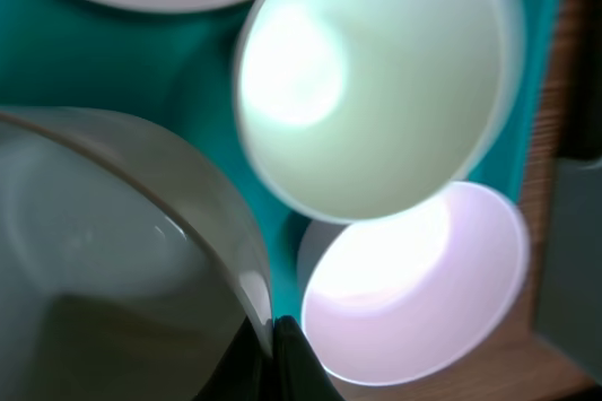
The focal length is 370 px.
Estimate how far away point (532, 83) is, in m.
0.19
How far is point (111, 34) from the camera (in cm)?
15.1
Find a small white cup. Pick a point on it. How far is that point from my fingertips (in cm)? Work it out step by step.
Where the fingertips would meet: at (268, 332), depth ≈ 9.5 cm
Small white cup: at (411, 276), depth ≈ 23.1 cm
Ahead = object depth - fingertip depth = 23.1 - 9.5 = 13.6 cm
Right of the fingertips ≈ 8.9 cm
Down from the fingertips ≈ 1.3 cm
Straight-line distance = sqrt(ahead^2 + right^2 + down^2) = sqrt(13.6^2 + 8.9^2 + 1.3^2) = 16.3 cm
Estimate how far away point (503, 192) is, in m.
0.21
